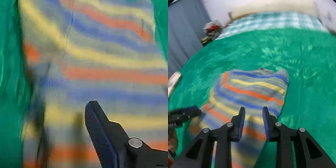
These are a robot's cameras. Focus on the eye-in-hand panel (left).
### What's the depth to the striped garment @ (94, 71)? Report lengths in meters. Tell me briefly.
Looking through the camera, the striped garment @ (94, 71) is about 0.189 m away.

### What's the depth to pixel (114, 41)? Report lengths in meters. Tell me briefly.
Looking through the camera, pixel (114, 41) is about 0.227 m away.

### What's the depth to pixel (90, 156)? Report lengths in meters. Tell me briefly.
Looking through the camera, pixel (90, 156) is about 0.150 m away.

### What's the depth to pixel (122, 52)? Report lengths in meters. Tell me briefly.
Looking through the camera, pixel (122, 52) is about 0.224 m away.

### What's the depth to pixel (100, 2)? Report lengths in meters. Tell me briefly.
Looking through the camera, pixel (100, 2) is about 0.251 m away.

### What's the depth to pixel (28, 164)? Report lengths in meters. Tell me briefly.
Looking through the camera, pixel (28, 164) is about 0.130 m away.

